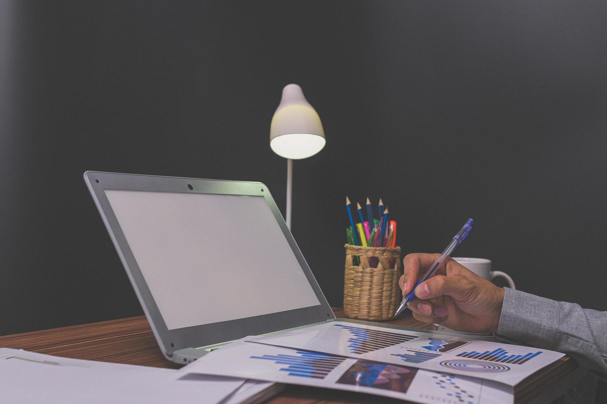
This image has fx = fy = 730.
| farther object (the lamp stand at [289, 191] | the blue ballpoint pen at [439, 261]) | the lamp stand |
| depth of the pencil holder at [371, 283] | 94 cm |
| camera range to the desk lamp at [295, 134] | 101 cm |
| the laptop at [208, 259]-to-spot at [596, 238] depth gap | 16 cm |
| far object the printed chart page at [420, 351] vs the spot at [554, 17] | the spot at [554, 17] |
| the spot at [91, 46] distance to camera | 106 cm |
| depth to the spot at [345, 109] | 118 cm |
